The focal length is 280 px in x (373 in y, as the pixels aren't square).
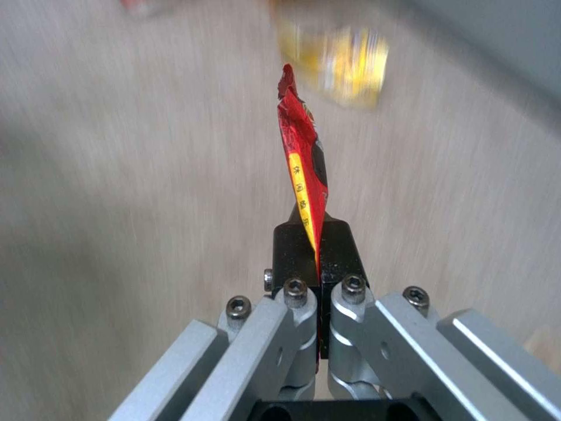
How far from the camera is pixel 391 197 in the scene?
42.0 centimetres

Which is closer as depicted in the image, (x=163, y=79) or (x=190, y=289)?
(x=190, y=289)

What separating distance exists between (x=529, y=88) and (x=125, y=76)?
74.8 cm

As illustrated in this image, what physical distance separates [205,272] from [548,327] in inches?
16.89

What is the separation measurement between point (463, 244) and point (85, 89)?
1.920 ft

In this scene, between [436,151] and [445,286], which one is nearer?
[445,286]

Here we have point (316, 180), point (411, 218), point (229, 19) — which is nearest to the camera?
point (316, 180)

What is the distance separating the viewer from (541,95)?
54.5 centimetres

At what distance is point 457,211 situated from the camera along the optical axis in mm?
429

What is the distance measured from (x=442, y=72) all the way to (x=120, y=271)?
2.083 ft

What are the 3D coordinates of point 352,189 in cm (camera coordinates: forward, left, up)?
(41.6, -10.2, 2.4)

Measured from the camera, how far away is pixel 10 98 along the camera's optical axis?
1.303ft

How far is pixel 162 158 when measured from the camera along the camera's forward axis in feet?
1.279

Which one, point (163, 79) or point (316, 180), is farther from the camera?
point (163, 79)

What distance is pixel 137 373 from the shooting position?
0.266m

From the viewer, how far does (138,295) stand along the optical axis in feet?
0.967

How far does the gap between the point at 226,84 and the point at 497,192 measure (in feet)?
1.536

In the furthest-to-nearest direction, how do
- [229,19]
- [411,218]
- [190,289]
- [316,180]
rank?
[229,19], [411,218], [190,289], [316,180]

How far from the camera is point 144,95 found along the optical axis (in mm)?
443

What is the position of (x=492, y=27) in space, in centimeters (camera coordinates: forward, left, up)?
(56.2, -42.0, 27.5)

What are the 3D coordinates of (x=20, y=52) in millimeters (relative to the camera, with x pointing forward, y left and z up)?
(445, 414, 188)

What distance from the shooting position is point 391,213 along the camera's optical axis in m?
0.405

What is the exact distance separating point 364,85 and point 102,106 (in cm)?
42.0
